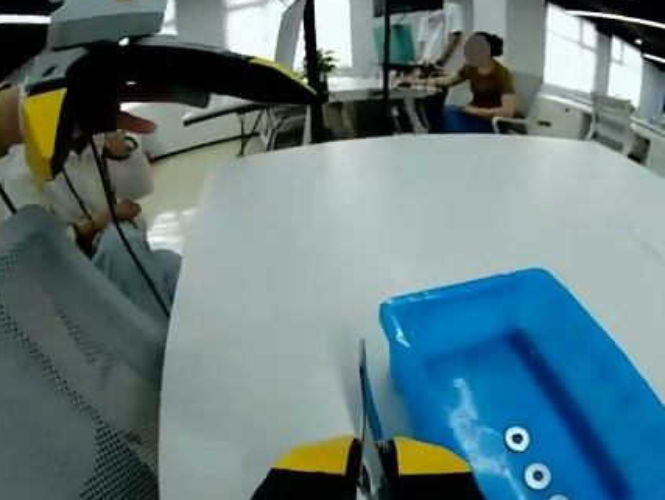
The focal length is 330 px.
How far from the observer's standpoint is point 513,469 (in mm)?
127

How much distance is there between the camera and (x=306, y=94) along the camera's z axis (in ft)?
0.605

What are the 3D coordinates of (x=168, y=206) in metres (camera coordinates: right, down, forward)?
(-1.375, -0.382, 2.509)

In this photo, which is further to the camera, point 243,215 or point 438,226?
point 243,215

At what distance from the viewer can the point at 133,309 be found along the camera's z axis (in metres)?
0.224

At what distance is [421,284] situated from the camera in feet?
0.882

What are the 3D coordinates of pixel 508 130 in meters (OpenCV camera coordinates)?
(1.039, -0.754, 1.700)

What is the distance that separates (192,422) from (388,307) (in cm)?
14.2

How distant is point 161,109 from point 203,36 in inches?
41.85

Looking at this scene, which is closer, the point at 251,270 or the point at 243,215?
the point at 251,270

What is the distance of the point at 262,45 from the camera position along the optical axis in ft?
11.279

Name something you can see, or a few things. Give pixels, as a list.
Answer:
- tweezers [363, 396]

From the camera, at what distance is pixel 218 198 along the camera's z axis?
46.5 cm

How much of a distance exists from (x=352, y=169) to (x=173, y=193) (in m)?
2.709

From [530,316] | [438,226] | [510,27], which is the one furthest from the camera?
[510,27]

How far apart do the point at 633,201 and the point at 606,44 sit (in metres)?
5.435

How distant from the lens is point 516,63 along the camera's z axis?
2.947m

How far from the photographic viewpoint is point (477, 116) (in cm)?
175.5
